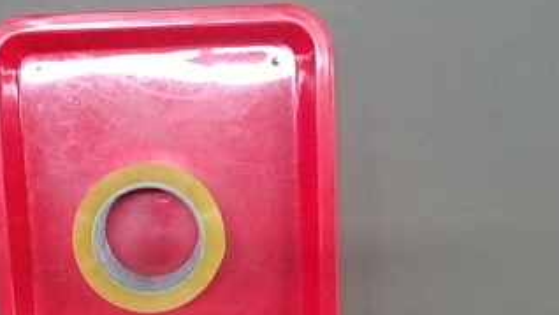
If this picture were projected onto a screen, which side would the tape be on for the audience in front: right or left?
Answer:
Left
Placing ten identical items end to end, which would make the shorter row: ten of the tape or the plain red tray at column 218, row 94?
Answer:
The tape
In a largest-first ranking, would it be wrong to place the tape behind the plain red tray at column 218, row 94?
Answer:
No
